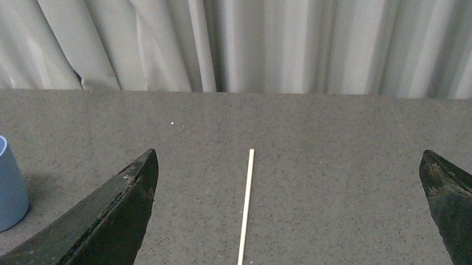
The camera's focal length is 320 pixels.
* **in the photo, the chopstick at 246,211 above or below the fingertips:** below
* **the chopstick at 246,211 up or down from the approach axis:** down
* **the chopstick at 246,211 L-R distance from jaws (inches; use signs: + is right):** -0.9
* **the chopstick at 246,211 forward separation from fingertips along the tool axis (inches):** 8.1
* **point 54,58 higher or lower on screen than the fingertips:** higher
